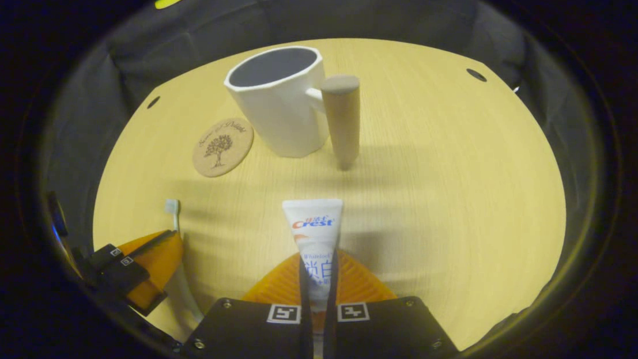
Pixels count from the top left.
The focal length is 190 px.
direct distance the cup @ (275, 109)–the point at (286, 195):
9.5 cm.
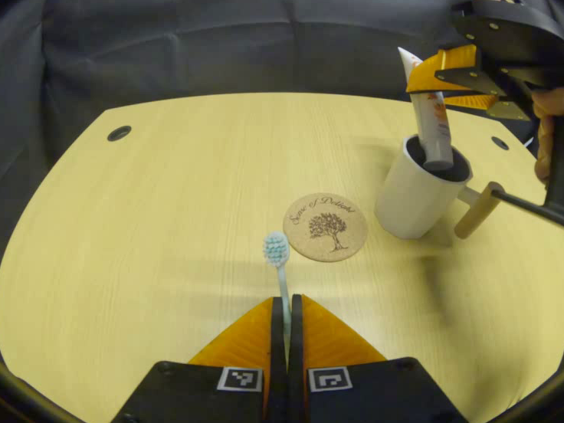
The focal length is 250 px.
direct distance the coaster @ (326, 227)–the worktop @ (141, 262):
24.8 cm.
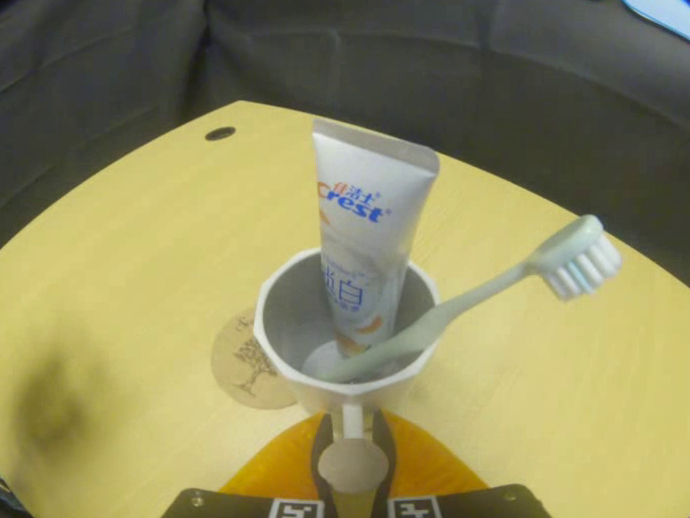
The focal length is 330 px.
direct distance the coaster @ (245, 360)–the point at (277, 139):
40.0 cm.
